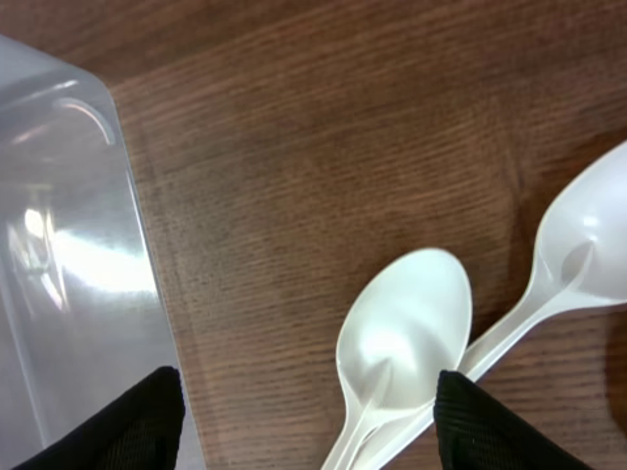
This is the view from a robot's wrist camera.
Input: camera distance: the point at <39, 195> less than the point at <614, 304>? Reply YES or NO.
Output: NO
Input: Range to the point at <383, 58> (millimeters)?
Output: 135
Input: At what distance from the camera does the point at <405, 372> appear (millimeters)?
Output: 136
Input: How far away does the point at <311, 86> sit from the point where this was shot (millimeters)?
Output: 141
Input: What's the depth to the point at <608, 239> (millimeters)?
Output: 120
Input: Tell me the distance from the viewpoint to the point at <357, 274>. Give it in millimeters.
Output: 144
